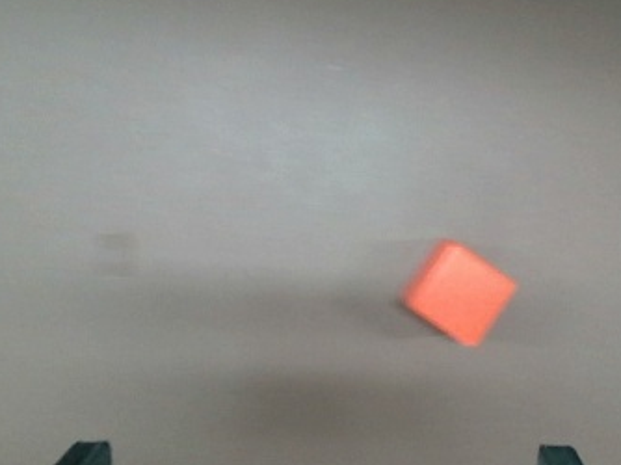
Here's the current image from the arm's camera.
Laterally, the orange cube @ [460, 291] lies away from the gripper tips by 0.066 m to the right.
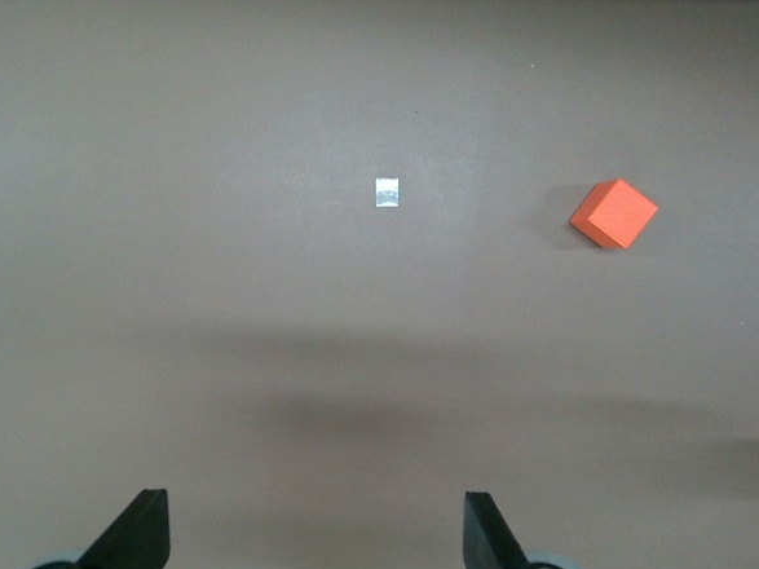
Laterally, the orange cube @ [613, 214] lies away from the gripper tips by 0.264 m to the right.
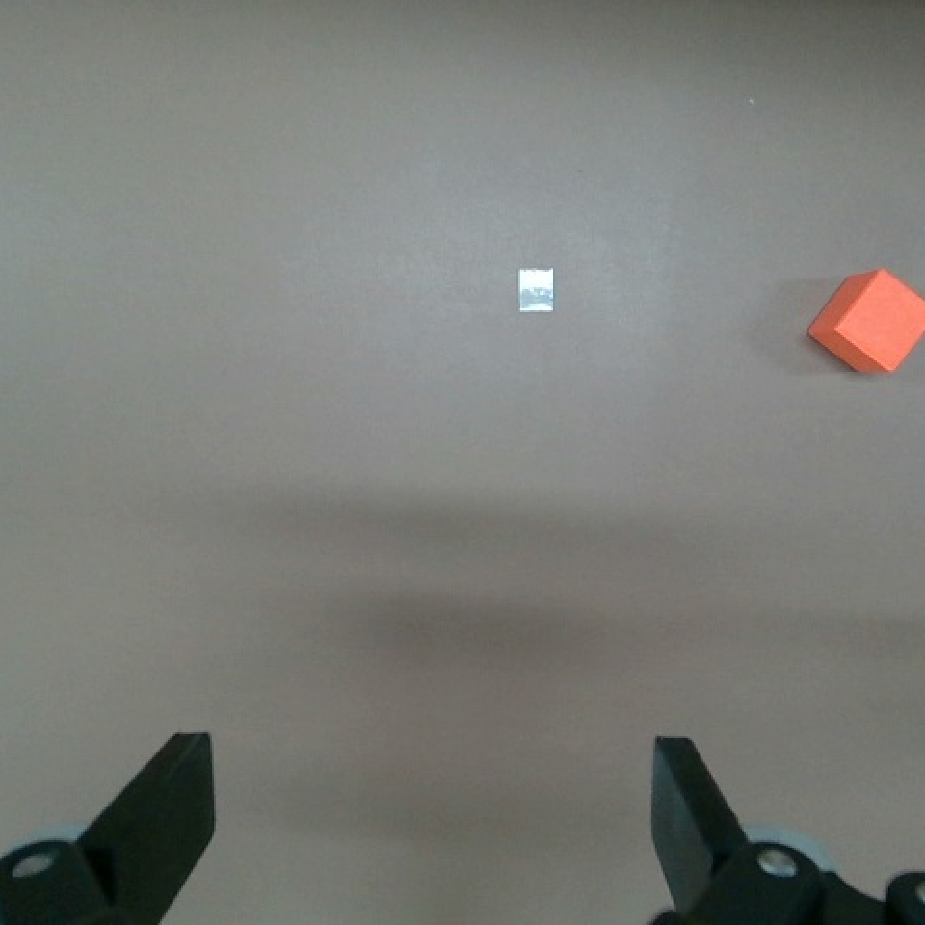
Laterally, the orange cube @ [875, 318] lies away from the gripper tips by 0.265 m to the right.
